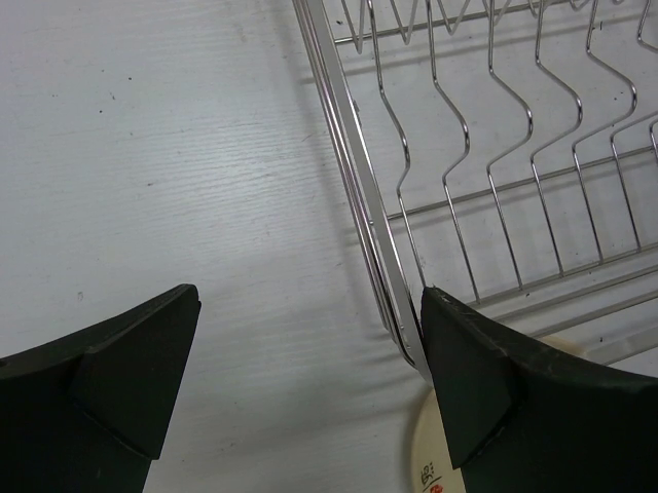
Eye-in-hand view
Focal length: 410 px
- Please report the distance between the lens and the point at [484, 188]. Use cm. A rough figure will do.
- 27 centimetres
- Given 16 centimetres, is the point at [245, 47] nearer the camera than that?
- no
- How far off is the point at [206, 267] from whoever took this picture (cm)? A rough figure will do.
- 24 centimetres
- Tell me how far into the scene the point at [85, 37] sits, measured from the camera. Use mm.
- 239 millimetres
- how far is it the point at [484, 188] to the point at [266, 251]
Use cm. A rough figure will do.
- 15 centimetres
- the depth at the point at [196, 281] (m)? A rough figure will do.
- 0.24 metres
